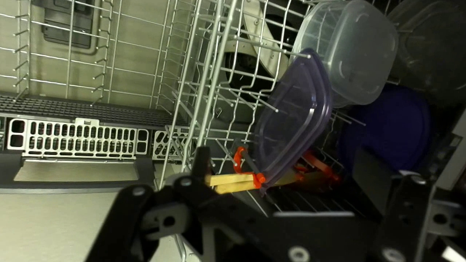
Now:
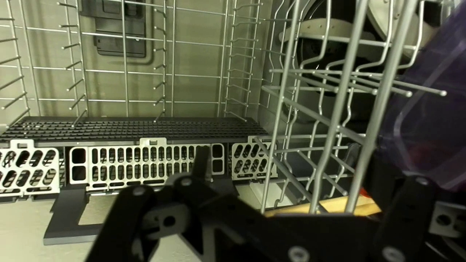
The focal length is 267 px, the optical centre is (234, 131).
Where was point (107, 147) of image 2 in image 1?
[45, 122]
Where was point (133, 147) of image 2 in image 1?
[69, 124]
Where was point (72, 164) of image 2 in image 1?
[11, 133]
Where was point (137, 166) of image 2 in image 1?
[71, 140]
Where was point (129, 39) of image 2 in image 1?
[75, 32]
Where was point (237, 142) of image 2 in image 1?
[160, 130]
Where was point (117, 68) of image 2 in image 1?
[61, 55]
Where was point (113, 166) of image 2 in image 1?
[48, 138]
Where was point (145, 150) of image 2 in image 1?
[79, 128]
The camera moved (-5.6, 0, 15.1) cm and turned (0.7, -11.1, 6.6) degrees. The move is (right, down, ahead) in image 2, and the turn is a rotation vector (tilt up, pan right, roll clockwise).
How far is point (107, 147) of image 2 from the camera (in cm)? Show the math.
In image 1: (45, 122)
Lens distortion: small
Without the rotation = (45, 122) rotated by (-0.7, 11.1, -6.6) degrees = (114, 143)
Disparity in x = 114 − 107 = 7 px, too small to triangulate
Depth by eye ≈ 41.8 cm
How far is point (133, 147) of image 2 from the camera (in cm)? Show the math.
In image 1: (69, 124)
Lens distortion: small
Without the rotation = (69, 124) rotated by (-0.7, 11.1, -6.6) degrees = (134, 142)
Disparity in y = 142 − 147 = -5 px, too small to triangulate
Depth by eye ≈ 43.2 cm
